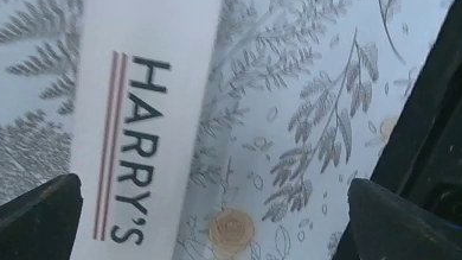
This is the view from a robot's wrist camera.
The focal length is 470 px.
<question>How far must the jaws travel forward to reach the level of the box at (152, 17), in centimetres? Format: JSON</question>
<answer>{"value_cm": 7.5}</answer>
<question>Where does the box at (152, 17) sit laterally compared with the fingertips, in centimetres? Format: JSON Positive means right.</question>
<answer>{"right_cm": -2.6}</answer>
